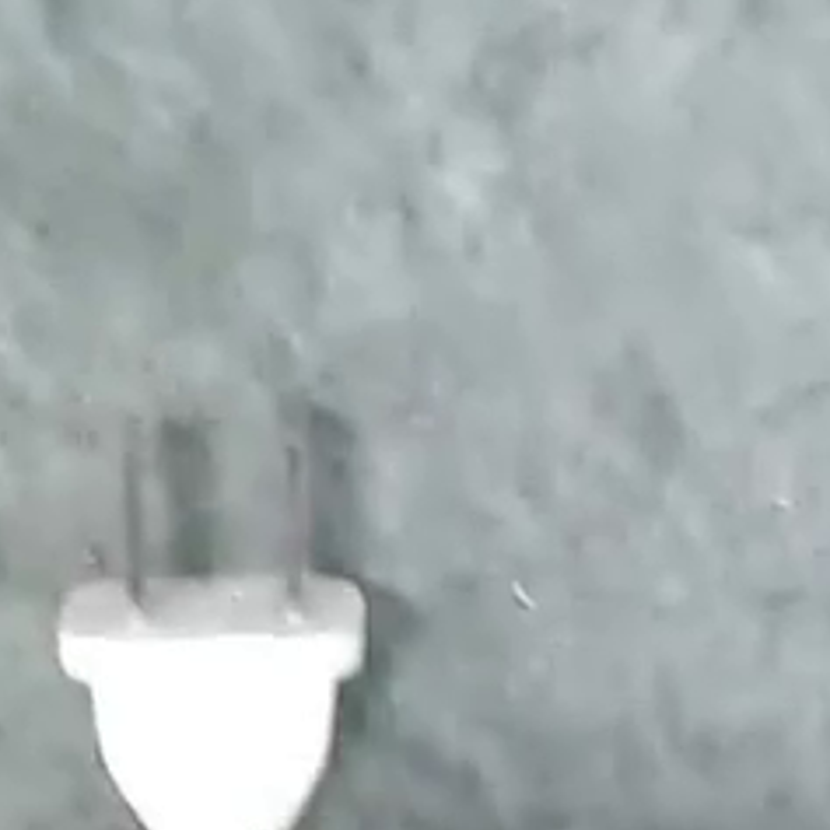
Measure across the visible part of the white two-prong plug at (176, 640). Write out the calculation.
Real span ≈ 2.4 cm
Edge pixels: (69, 604), (334, 694)
Span in the image = √((334 - 69)² + (694 - 604)²) = 280 px
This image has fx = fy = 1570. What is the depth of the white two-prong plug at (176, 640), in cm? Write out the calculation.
Depth = focal length × real span / span in the image = 1570 × 2.4 / 280 = 13.5 cm
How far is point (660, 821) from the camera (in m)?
0.15
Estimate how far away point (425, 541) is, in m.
0.13
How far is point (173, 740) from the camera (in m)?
0.13
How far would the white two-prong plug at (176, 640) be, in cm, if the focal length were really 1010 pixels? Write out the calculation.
Depth = focal length × real span / span in the image = 1010 × 2.4 / 280 = 8.7 cm
